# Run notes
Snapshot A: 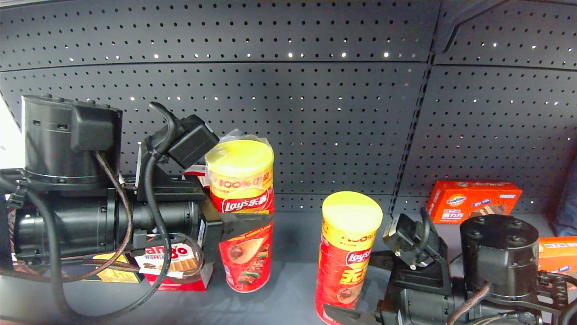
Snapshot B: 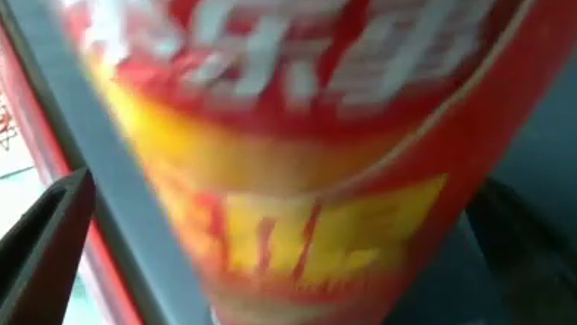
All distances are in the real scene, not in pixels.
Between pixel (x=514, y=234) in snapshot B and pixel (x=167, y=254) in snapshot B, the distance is 13.9 centimeters.
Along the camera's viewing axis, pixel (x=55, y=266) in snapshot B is 9.2 centimeters out.
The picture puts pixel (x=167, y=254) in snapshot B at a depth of 19.6 centimeters.
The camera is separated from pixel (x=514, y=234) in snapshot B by 9.8 centimeters.
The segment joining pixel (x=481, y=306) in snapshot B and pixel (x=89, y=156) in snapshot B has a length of 18.5 centimeters.
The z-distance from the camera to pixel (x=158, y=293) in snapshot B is 18.7 centimeters.
